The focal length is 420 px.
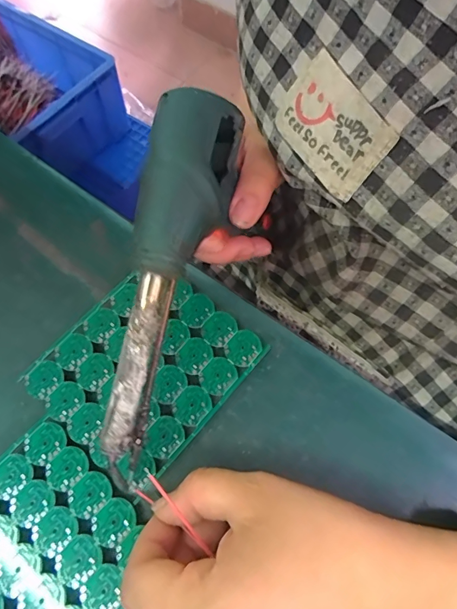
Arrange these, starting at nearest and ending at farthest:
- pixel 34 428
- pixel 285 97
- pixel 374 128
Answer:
1. pixel 374 128
2. pixel 285 97
3. pixel 34 428

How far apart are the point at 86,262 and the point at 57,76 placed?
0.825 meters

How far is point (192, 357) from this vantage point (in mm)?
240

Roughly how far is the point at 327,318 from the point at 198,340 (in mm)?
107

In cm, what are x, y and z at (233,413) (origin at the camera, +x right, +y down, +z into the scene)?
(0.3, 6.1, 23.4)

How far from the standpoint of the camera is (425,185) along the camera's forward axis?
16.1 cm

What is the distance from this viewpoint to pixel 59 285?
26.7 cm

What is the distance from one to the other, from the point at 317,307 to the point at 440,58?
0.584ft

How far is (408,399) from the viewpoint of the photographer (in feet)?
0.949

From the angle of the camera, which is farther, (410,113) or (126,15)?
(126,15)

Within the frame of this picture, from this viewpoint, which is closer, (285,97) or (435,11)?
(435,11)

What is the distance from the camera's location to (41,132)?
2.629 ft

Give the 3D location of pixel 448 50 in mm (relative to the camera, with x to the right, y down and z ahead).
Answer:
(78, -90, 149)

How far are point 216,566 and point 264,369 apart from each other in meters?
0.111

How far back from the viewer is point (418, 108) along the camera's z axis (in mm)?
157

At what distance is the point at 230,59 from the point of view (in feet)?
5.925

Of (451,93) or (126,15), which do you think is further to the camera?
(126,15)

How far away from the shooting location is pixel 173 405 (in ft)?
0.749

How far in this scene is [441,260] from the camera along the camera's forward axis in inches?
6.75

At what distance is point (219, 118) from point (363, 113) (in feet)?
0.204

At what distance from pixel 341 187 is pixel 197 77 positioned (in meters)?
1.841

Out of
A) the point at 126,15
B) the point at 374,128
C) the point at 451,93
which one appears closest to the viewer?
the point at 451,93

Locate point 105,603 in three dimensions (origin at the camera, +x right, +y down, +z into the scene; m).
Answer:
(-0.056, 0.136, 0.190)
